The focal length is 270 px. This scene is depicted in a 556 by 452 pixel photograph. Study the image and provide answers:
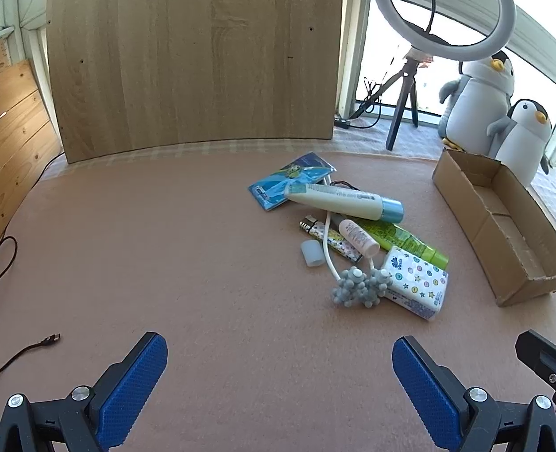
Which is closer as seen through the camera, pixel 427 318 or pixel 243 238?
pixel 427 318

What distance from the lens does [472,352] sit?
21.2 cm

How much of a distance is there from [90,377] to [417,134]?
718mm

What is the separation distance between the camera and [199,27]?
34.7 cm

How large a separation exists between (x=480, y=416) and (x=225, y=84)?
49.1 cm

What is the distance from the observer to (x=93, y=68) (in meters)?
0.351

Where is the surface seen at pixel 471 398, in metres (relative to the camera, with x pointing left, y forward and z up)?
(-0.059, 0.055, -0.050)

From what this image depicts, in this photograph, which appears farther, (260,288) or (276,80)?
(276,80)

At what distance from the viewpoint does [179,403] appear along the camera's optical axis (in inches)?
7.21

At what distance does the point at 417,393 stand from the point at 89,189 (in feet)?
1.634

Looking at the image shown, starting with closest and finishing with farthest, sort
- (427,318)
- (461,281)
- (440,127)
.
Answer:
(427,318) < (461,281) < (440,127)

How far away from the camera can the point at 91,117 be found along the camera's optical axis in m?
0.405

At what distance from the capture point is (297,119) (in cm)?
46.0

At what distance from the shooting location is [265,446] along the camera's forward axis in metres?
0.163

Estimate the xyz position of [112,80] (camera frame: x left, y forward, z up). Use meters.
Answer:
(0.293, 0.374, 0.271)

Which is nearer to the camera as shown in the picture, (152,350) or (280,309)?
(152,350)

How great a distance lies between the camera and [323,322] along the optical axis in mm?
241

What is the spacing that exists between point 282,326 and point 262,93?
0.373 m

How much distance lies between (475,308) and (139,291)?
15.02 inches

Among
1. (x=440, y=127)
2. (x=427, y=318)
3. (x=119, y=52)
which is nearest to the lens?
(x=427, y=318)

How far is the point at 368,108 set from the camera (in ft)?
1.904

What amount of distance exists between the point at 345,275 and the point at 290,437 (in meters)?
0.146

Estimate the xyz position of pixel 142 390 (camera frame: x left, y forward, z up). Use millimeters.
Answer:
(50, 76, -58)
